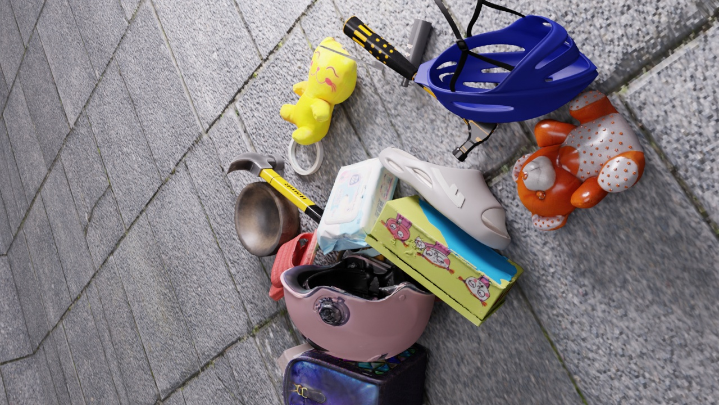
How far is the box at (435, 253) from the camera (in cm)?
80.4
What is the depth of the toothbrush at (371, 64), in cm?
87.1
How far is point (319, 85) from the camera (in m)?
0.943
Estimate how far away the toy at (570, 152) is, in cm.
70.0
